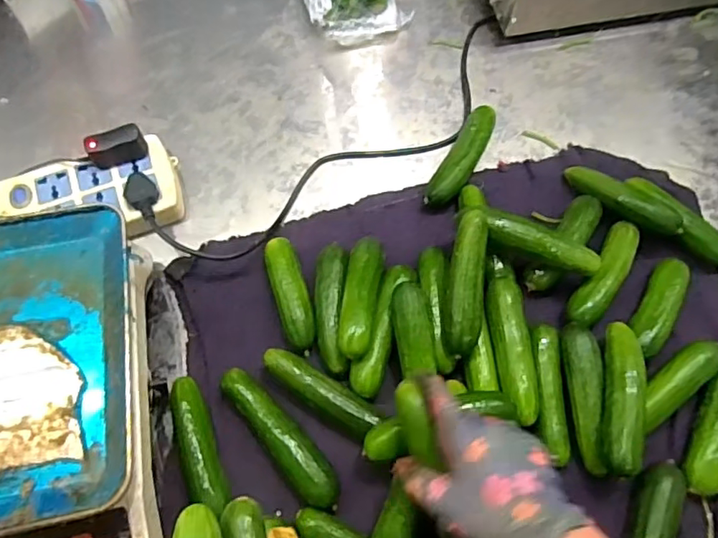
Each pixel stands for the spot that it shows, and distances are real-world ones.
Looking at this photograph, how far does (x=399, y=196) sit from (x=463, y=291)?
0.149m

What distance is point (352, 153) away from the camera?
2.012 ft

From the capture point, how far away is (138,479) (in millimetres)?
398

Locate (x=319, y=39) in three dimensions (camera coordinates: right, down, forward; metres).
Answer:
(-0.049, -0.280, 0.669)

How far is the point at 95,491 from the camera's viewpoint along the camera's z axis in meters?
0.373

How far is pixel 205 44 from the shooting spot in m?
0.668

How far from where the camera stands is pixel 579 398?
0.480 meters

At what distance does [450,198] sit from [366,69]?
0.678 feet

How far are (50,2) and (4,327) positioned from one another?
50.9 centimetres

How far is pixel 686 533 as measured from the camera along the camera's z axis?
1.510ft

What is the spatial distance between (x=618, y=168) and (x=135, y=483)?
532mm

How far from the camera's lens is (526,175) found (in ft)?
1.969

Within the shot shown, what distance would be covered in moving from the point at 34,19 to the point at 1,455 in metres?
0.597

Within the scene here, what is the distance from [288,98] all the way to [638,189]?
0.384 meters

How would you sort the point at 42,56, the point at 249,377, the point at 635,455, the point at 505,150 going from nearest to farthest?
the point at 635,455 → the point at 249,377 → the point at 505,150 → the point at 42,56

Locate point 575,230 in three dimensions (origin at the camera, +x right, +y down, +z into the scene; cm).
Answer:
(20.5, -3.8, 53.8)

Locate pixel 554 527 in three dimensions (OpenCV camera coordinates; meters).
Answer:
(0.113, 0.151, 0.334)

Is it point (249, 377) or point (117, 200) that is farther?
point (117, 200)

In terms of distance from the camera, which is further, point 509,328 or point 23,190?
point 23,190

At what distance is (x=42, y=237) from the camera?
1.472 feet

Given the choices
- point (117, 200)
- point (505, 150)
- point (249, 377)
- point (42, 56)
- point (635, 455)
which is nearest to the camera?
point (635, 455)

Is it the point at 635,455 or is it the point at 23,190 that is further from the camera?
the point at 23,190

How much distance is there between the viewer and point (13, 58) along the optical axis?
0.677 m
